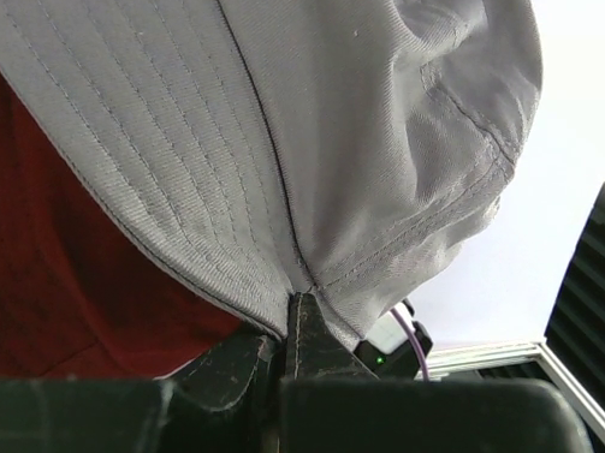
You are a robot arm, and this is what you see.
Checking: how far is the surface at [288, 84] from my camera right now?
Roughly 13.9 centimeters.
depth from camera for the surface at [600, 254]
236.1 centimeters or so.
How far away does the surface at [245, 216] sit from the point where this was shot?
It's roughly 13.1 centimeters from the lens.
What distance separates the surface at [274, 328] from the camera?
11.2 centimeters, roughly.
